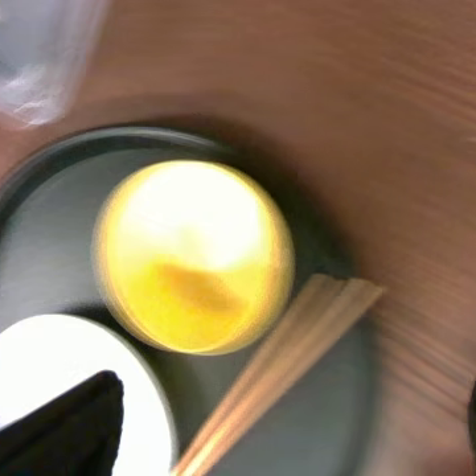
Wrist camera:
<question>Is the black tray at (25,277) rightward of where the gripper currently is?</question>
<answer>no</answer>
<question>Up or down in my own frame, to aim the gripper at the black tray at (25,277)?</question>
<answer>down</answer>
